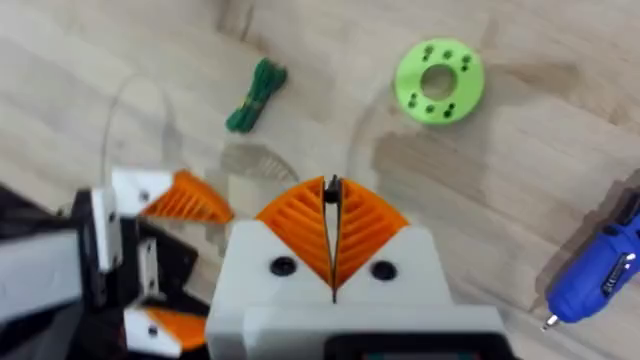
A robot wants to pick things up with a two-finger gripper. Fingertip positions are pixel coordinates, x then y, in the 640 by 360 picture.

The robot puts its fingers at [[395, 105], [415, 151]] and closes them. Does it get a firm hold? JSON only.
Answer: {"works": false, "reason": "finger_hits_object"}

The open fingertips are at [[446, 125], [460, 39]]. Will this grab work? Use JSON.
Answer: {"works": true}

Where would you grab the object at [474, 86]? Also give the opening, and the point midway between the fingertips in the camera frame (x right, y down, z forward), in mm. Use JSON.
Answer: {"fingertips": [[435, 80], [462, 125]], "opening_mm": 57, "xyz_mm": [136, -78, 398]}

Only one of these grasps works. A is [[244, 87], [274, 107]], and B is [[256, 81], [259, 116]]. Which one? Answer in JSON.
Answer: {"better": "A", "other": "too_narrow"}

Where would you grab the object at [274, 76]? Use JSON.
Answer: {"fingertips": [[244, 89], [271, 109]]}

